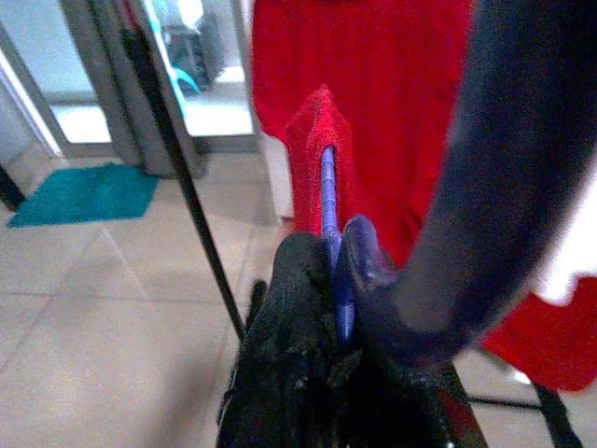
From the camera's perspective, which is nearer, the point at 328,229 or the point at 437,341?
the point at 437,341

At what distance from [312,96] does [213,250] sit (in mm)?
526

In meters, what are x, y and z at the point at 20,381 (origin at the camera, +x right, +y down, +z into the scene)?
(-0.660, 0.378, 0.892)

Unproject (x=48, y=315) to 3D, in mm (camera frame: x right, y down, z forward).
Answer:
(-675, 254, 1011)

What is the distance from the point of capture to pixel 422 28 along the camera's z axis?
10.85 inches

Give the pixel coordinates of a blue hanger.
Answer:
(326,191)

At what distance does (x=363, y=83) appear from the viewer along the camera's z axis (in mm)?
348

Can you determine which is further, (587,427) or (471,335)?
(587,427)

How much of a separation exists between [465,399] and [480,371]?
881 millimetres

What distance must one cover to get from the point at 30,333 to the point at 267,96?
939 mm

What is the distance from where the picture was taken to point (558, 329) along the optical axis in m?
0.546

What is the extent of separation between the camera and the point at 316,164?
14.5 centimetres

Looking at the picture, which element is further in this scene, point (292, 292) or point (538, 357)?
point (538, 357)

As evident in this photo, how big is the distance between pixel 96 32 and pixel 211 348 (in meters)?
0.903

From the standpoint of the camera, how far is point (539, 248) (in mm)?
54

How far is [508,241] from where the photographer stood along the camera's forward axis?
54 millimetres

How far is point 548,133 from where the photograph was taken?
50mm

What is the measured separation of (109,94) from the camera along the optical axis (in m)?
1.130
